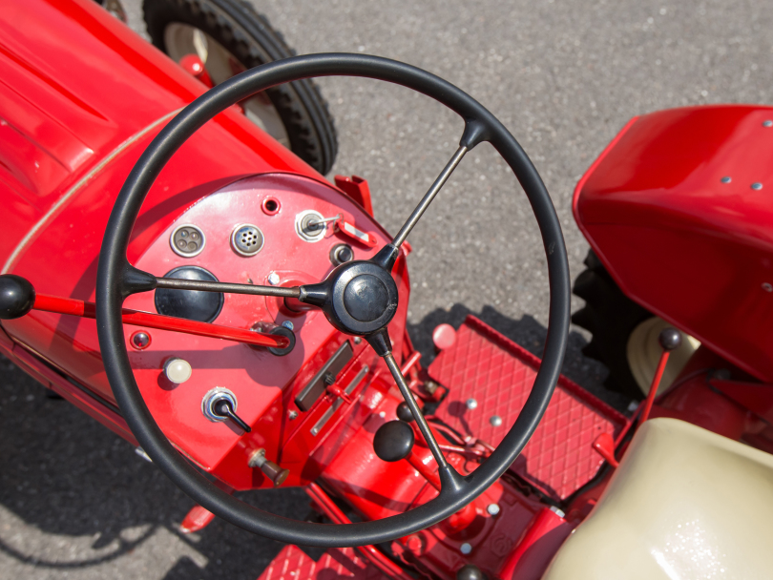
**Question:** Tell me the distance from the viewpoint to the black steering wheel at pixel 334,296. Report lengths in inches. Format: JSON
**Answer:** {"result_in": 24.5}

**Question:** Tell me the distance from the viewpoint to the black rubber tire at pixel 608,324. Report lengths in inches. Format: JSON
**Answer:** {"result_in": 44.5}

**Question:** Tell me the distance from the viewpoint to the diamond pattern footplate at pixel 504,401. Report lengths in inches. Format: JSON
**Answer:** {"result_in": 42.0}

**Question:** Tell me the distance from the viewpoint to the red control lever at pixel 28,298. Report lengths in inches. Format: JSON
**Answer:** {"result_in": 22.3}

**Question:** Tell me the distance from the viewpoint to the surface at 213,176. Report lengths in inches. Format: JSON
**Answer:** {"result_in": 32.3}

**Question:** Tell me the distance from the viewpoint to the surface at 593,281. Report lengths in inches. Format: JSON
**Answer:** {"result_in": 43.4}

